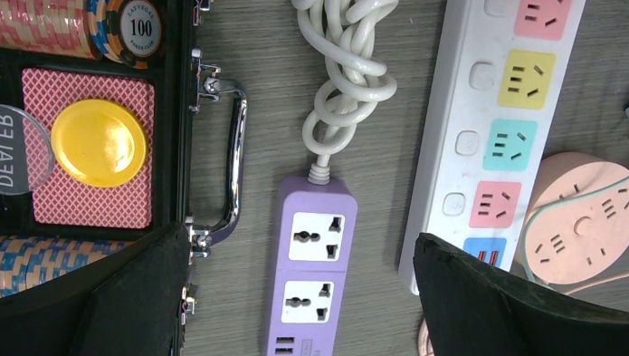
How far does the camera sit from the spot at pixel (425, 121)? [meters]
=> 0.268 m
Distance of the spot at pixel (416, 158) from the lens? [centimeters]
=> 28.3 cm
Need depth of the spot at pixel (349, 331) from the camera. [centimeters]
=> 31.9 cm
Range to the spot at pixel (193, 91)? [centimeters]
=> 20.8 cm
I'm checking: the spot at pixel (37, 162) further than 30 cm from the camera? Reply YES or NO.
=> NO
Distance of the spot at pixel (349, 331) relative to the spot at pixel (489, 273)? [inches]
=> 9.7 in
